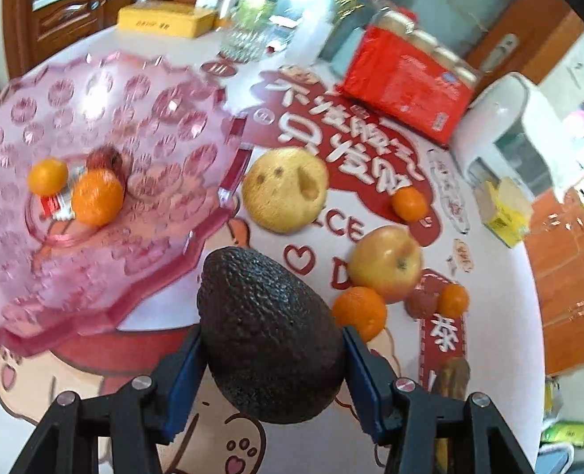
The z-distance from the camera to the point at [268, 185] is 7.5 in.
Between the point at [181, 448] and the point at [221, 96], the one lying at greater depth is the point at [221, 96].
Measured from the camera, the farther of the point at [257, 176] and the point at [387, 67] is the point at [387, 67].
